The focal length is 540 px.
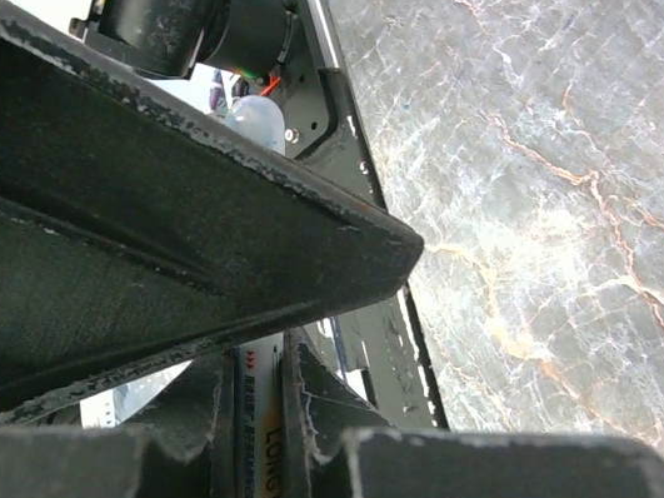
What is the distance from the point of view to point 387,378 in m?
0.33

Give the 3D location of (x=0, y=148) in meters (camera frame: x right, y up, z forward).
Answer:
(-0.049, 0.015, 0.075)

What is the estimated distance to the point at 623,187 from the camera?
0.25 m

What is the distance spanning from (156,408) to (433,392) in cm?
24.6

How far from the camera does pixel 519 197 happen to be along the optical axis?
0.916ft

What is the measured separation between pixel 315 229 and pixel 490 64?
0.24 meters

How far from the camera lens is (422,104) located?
1.066ft

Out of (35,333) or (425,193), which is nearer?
(35,333)

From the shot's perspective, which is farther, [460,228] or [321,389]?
[460,228]

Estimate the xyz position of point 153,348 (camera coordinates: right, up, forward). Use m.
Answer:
(-0.032, -0.018, 0.092)

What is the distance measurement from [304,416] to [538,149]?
23.1 centimetres

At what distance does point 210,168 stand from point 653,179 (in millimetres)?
214

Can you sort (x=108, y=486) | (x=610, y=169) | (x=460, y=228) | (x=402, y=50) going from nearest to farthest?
(x=108, y=486) < (x=610, y=169) < (x=460, y=228) < (x=402, y=50)

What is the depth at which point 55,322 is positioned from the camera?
8.6 centimetres

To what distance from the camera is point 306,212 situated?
92 millimetres

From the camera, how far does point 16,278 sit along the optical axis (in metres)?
0.08

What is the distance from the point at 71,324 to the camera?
0.09 metres
